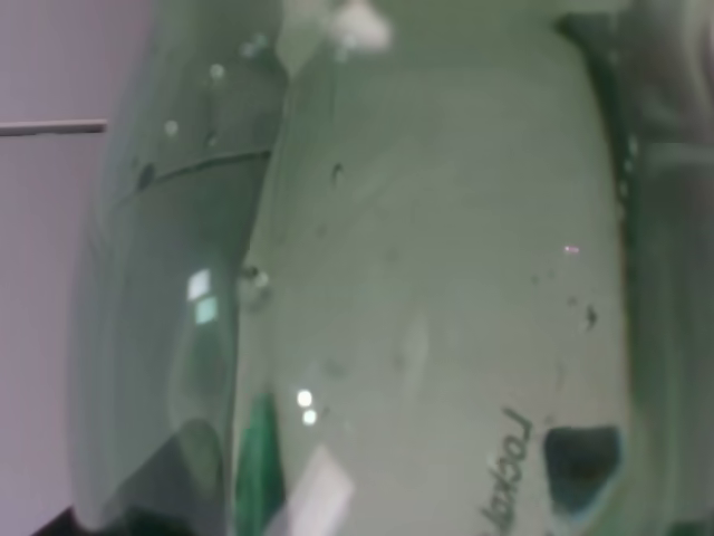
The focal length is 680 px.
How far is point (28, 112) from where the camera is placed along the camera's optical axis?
38.7 centimetres

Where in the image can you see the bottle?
(424,280)

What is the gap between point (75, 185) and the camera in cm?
39.4

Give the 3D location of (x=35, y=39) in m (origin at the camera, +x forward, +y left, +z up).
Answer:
(0.386, 0.180, 0.126)

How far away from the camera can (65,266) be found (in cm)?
38.9

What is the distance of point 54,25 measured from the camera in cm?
38.8

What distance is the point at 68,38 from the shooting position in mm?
390

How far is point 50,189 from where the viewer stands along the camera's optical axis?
0.390 m

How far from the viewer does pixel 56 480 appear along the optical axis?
0.383m

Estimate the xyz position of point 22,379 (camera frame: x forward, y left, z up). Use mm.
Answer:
(377, 183, -63)

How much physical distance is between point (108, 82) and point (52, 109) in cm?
3.5

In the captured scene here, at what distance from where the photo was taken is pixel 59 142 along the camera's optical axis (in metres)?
0.393

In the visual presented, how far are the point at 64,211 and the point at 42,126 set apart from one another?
0.164ft
